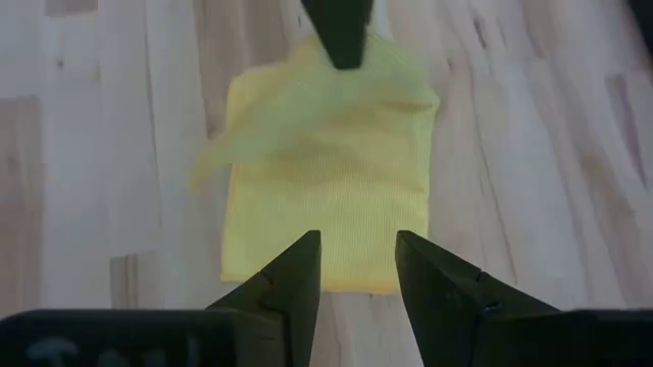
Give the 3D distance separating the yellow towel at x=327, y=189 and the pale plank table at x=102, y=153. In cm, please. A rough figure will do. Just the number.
19

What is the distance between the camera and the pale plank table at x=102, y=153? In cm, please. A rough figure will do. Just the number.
27

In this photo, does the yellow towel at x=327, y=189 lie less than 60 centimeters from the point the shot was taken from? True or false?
True

